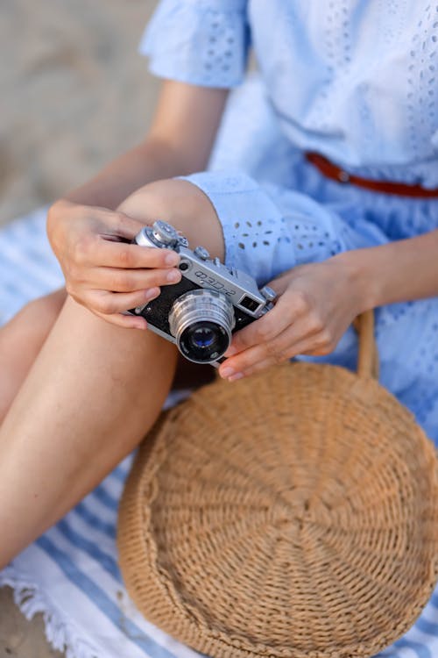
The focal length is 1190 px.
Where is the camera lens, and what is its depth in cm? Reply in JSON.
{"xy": [201, 325], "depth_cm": 107.4}
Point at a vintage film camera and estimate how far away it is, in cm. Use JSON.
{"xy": [201, 299], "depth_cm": 107.7}
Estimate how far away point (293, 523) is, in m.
1.245
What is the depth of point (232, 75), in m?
1.393
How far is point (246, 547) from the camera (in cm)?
122.6
